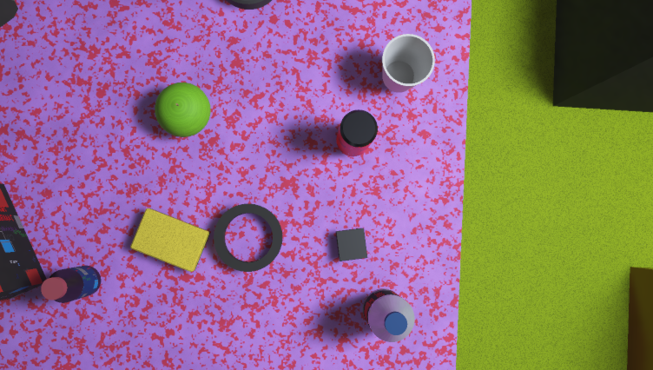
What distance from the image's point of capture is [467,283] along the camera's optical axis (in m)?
1.932

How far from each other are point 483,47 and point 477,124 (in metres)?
0.230

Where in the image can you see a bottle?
(388, 315)

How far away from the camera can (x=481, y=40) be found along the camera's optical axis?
1.977 m

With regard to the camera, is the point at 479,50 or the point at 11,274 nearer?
the point at 11,274

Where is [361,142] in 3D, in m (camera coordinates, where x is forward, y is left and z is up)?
(0.936, -0.049, 0.059)

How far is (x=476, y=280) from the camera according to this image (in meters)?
1.934

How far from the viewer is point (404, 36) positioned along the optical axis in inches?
38.43

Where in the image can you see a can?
[356,132]

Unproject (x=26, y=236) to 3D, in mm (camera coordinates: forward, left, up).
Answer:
(1043, 461, -79)

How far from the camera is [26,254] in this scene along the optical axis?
39.95 inches

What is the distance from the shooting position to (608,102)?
187.4 centimetres

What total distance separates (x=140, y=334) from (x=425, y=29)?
65.9 cm

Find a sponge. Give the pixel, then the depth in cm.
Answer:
(170, 240), 102.7 cm

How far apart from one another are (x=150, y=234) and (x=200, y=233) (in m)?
0.075

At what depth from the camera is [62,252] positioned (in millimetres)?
1049

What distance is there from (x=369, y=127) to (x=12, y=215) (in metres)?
0.558

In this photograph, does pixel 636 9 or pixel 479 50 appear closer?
pixel 636 9

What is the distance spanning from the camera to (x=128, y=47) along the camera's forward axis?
107.1cm

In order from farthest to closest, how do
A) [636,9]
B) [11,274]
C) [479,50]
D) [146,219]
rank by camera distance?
[479,50] → [636,9] → [146,219] → [11,274]
